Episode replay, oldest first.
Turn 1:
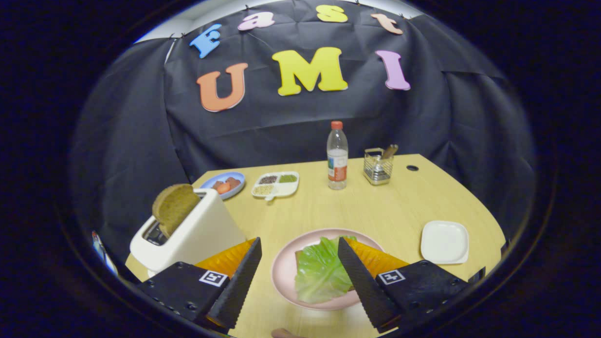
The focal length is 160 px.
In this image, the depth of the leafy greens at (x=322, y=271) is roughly 21.0 cm.
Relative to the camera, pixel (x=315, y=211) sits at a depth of 41.9 cm.
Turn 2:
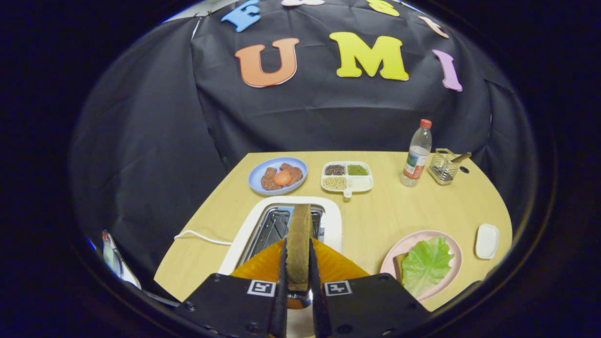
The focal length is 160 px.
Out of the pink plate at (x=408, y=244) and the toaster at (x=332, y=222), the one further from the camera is the pink plate.
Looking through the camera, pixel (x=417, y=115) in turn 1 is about 67.3 cm away.
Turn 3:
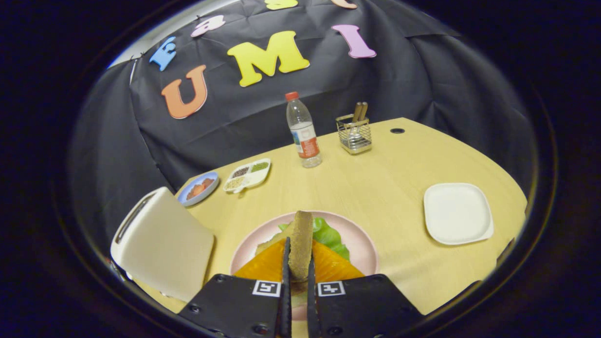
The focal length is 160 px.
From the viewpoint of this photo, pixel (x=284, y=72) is 61.3 cm away.
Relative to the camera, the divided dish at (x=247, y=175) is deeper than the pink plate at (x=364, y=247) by 32.1 cm.
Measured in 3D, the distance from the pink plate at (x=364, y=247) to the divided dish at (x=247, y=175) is 42.5 cm.
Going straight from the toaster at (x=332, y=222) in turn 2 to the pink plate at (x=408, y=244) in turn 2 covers 22.8 cm.
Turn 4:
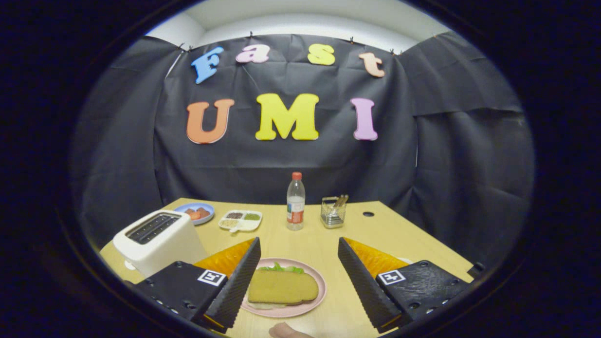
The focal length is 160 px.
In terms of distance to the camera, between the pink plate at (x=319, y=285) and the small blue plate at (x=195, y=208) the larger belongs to the small blue plate.
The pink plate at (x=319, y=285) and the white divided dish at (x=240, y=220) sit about 41.9 cm from each other.
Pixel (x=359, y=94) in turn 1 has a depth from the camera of 68.7 cm.
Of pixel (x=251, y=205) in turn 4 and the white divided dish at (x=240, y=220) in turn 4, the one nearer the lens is the white divided dish at (x=240, y=220) in turn 4.
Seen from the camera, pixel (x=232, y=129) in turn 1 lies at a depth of 77.5 cm.
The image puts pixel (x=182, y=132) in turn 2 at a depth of 59.1 cm.
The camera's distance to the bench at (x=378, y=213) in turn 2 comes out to 35.8 cm.
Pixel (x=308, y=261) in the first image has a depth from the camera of 23.5 cm.
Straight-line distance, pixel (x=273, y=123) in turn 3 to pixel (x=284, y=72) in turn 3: 30.4 cm.
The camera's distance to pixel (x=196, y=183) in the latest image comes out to 80.2 cm.
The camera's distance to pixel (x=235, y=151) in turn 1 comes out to 82.5 cm.
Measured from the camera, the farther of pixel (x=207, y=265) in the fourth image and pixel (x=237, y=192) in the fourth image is pixel (x=237, y=192) in the fourth image.
